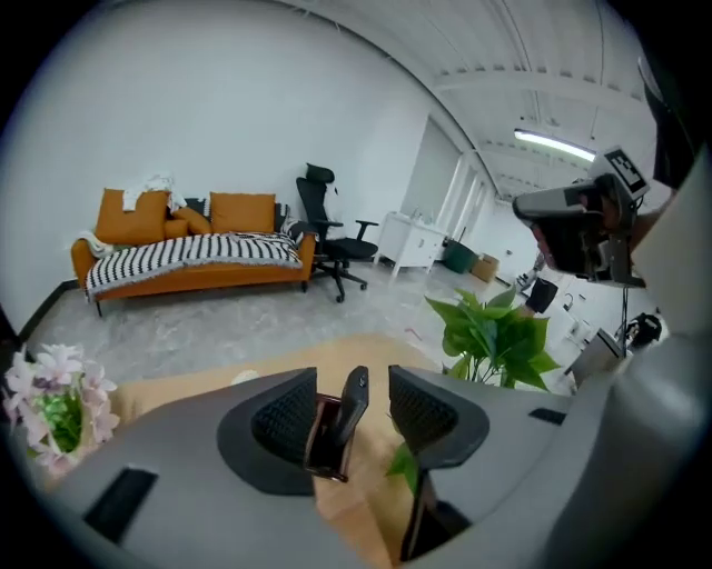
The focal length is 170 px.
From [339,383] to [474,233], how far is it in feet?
17.719

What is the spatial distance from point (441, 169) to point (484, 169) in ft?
6.616

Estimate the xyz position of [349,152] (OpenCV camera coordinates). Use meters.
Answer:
(-0.037, -1.405, 1.472)

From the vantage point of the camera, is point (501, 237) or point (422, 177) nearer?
point (422, 177)

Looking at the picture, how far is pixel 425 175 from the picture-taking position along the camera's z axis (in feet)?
7.423

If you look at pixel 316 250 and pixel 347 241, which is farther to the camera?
pixel 347 241

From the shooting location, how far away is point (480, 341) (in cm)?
17.1

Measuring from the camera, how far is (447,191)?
2.789m

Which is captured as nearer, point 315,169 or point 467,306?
point 467,306

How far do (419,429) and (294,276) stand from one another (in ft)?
4.058

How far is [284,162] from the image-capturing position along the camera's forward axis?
122.2cm

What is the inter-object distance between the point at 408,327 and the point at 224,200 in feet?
5.957

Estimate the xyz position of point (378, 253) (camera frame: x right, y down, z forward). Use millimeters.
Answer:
(378, -508, 2471)

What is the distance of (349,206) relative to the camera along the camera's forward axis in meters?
1.825

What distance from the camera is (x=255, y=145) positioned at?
1.010m

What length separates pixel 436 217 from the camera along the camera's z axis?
2.984 meters

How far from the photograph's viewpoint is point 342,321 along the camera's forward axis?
1215 millimetres
